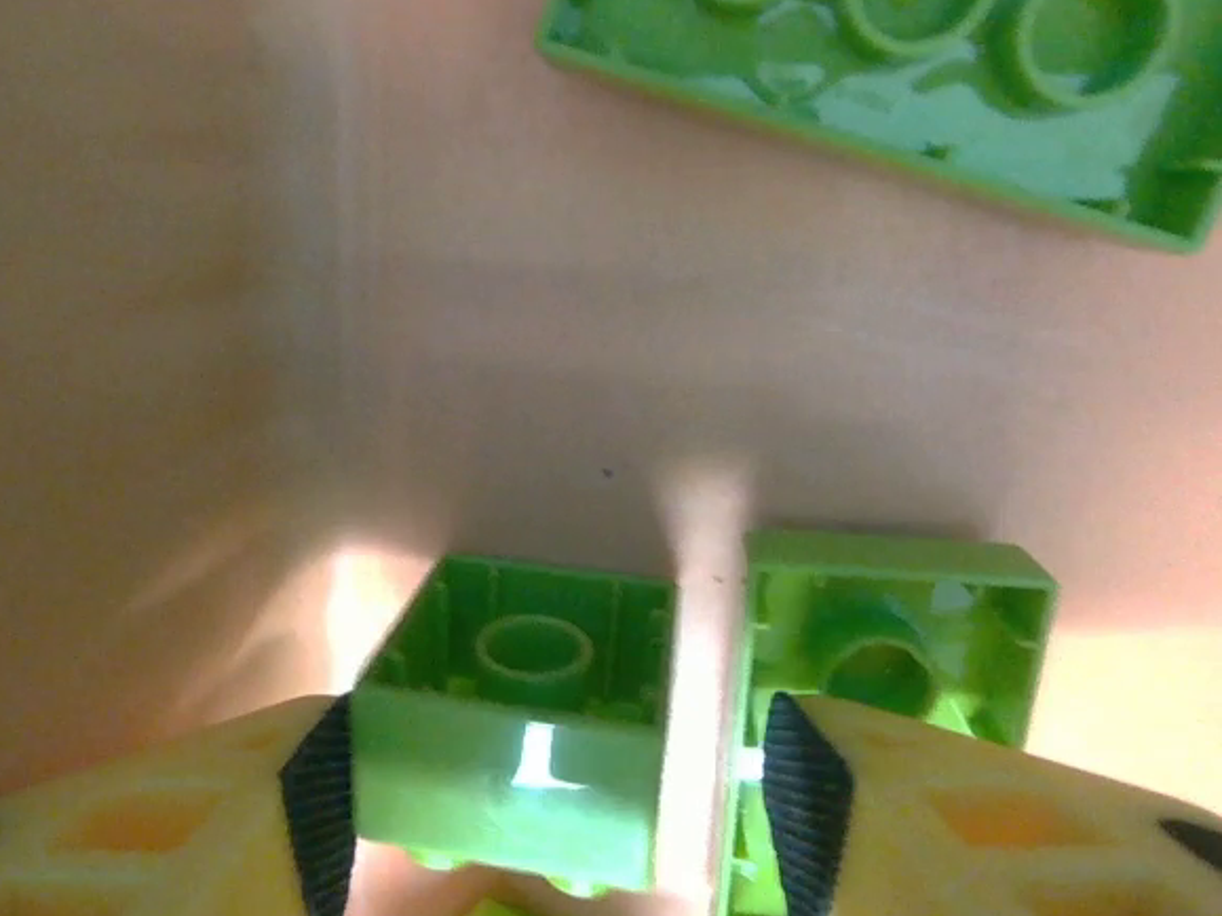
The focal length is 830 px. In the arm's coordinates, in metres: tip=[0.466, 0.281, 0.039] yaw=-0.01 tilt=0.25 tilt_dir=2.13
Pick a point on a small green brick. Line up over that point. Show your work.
Small green brick: at (516, 687)
Where the gripper would land: (562, 735)
Offset right in the picture: about -0.004 m
Offset up in the picture: about 0.008 m
Picture right, in the arm's axes = (cos(yaw), sin(yaw)) = (cos(-0.01), sin(-0.01)) = (1.000, -0.010)
Picture up, in the arm's axes = (-sin(yaw), cos(yaw)) = (0.010, 1.000)
Move = offset right * picture right + offset up * picture up = -0.004 * (1.000, -0.010) + 0.008 * (0.010, 1.000) = (-0.004, 0.008) m
Target = tip + move = (0.466, 0.281) + (-0.004, 0.008) = (0.462, 0.289) m
Distance to move = sqrt((-0.004)^2 + 0.008^2) = 0.009 m
Lined up before moving (within 0.02 m)? 0.009 < 0.02, so yes
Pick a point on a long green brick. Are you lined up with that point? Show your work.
Long green brick: at (885, 39)
Where the gripper would land: (562, 735)
Offset right in the picture: about 0.031 m
Offset up in the picture: about 0.073 m
Picture right, in the arm's axes = (cos(yaw), sin(yaw)) = (cos(-0.01), sin(-0.01)) = (1.000, -0.010)
Picture up, in the arm's axes = (-sin(yaw), cos(yaw)) = (0.010, 1.000)
Move = offset right * picture right + offset up * picture up = 0.031 * (1.000, -0.010) + 0.073 * (0.010, 1.000) = (0.032, 0.073) m
Target = tip + move = (0.466, 0.281) + (0.032, 0.073) = (0.498, 0.354) m
Distance to move = sqrt(0.032^2 + 0.073^2) = 0.080 m
Lined up (within 0.02 m)? 0.080 >= 0.02, so no
